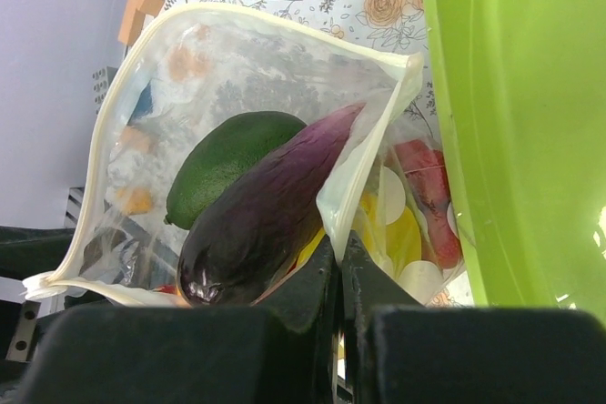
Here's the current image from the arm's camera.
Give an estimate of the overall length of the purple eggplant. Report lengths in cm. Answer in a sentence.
The longest measurement of the purple eggplant is around 9.2 cm.
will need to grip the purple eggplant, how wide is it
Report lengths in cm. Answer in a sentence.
The estimated width of the purple eggplant is 3.9 cm.
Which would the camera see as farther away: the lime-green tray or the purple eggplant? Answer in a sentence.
Of the lime-green tray and the purple eggplant, the more remote from the camera is the lime-green tray.
